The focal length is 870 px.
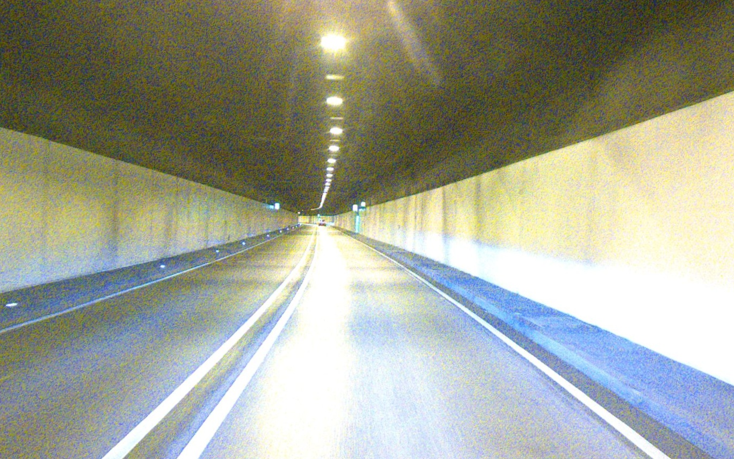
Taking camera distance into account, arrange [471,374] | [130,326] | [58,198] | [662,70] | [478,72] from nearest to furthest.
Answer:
[471,374] → [662,70] → [130,326] → [58,198] → [478,72]

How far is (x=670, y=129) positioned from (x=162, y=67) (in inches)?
562

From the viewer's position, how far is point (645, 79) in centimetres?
1065

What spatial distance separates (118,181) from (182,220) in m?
9.79

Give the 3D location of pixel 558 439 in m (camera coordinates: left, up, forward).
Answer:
(-1.40, -1.46, 6.32)

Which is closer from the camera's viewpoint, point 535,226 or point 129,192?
point 535,226

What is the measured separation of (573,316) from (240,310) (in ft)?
18.2

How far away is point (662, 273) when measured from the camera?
9.73 meters

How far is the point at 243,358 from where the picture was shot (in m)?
9.68

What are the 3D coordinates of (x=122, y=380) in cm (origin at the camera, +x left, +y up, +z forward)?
(233, -137, 835)

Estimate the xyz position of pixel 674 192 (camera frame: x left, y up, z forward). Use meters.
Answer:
(-3.41, 0.39, 9.53)

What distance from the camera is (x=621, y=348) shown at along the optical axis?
9836 millimetres

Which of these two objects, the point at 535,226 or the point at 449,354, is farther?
the point at 535,226

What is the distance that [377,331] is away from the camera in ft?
40.5

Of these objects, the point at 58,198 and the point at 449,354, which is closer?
the point at 449,354

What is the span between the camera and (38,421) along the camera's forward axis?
21.6ft

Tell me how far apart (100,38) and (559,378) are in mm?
12675

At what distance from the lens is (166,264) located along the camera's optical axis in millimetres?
26192

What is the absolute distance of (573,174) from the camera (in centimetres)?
1394

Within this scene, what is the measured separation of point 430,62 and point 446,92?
4.56 meters

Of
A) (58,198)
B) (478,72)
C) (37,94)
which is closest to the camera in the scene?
(37,94)

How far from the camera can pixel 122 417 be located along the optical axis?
22.5ft

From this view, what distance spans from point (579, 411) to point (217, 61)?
1475 cm
